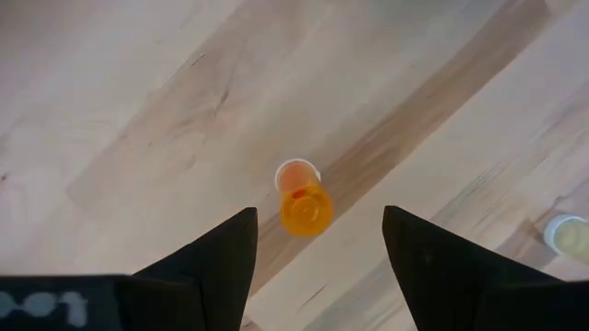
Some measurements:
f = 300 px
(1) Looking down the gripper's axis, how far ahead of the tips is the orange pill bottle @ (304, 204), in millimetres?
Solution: 17 millimetres
